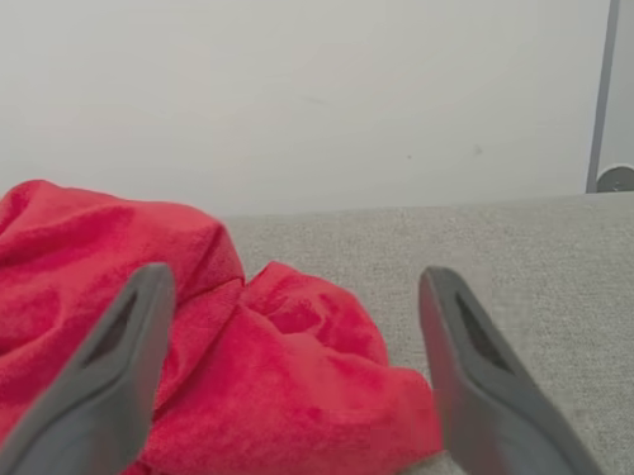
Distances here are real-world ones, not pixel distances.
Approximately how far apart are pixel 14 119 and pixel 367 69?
13.18 inches

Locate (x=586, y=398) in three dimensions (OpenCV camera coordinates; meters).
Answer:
(0.103, 0.061, 0.252)

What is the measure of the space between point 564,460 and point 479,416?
1.2 cm

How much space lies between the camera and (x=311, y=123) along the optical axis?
1.861 feet

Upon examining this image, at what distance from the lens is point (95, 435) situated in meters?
0.078

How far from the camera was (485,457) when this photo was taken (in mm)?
80

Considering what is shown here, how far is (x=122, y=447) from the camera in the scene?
84 mm

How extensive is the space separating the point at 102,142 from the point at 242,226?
0.834 ft

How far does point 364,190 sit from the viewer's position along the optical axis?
600 millimetres

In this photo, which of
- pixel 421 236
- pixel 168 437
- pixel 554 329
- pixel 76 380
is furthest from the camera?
pixel 421 236

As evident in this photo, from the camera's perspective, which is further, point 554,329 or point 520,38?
point 520,38

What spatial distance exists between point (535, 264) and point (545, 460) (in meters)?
0.275

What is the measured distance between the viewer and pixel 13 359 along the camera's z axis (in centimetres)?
17.2

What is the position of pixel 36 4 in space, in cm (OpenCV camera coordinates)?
(-24.5, -20.2, 51.8)

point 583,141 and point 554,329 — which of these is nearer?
point 554,329

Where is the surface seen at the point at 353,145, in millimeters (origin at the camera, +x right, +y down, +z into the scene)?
(34, -85, 577)

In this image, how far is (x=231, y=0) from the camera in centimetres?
51.2

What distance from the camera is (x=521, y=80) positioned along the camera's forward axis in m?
0.542

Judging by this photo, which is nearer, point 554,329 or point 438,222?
point 554,329

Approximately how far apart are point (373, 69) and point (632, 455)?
15.20 inches

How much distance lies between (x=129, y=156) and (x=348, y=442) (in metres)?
0.456

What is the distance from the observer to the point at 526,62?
0.533 m

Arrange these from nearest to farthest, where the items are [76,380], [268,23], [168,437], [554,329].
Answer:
[76,380]
[168,437]
[554,329]
[268,23]
